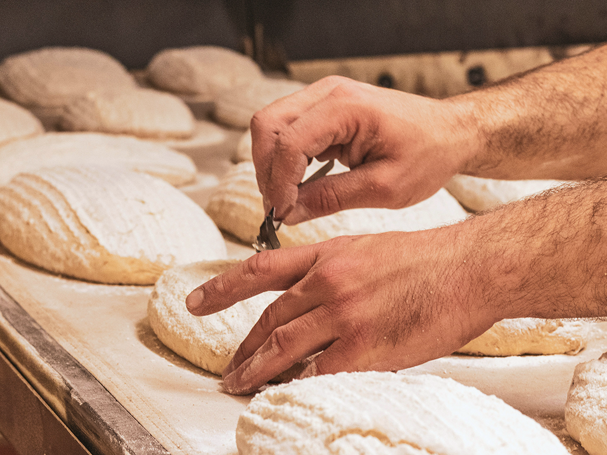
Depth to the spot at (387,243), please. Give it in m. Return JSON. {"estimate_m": 0.488}
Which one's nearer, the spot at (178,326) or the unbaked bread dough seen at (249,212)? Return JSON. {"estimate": "spot at (178,326)"}
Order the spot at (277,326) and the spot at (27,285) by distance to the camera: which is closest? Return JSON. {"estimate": "spot at (277,326)"}
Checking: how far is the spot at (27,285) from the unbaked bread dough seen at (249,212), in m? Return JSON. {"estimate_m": 0.181}
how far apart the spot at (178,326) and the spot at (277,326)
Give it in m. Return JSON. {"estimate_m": 0.093}
